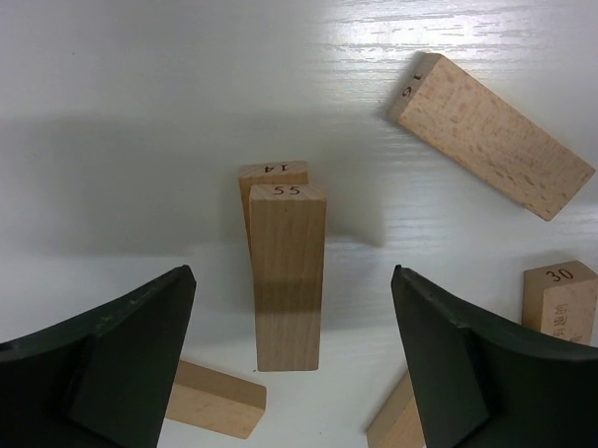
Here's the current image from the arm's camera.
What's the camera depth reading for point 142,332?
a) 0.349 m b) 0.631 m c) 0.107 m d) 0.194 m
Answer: c) 0.107 m
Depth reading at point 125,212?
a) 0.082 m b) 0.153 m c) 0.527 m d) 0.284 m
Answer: b) 0.153 m
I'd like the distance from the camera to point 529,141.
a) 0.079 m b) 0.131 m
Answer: b) 0.131 m
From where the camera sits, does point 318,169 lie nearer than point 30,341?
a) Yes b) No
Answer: b) No
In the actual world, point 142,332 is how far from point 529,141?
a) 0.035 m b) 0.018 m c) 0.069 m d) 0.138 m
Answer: d) 0.138 m
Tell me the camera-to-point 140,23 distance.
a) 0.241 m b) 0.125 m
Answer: b) 0.125 m
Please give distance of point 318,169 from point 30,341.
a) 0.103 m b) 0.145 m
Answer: a) 0.103 m
